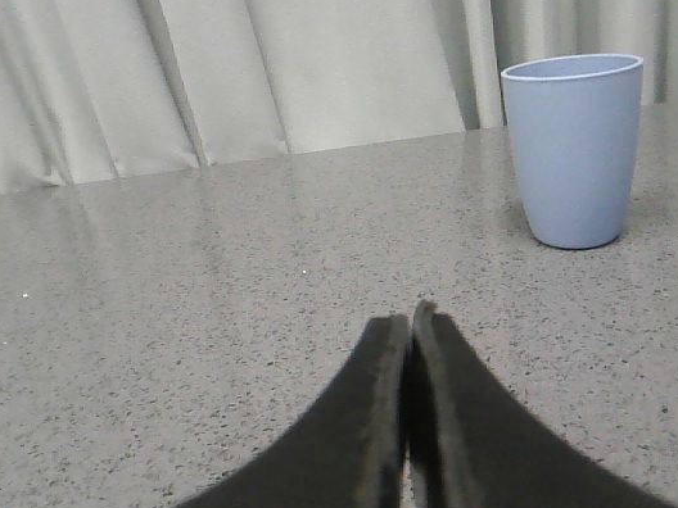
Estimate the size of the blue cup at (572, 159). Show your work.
Actual span: about 12.1 cm
Edge pixels: (572, 57), (572, 248)
Span in pixels = 248 - 57 = 191 px
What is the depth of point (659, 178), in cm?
47.5
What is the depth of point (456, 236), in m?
0.42
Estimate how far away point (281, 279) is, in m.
0.39
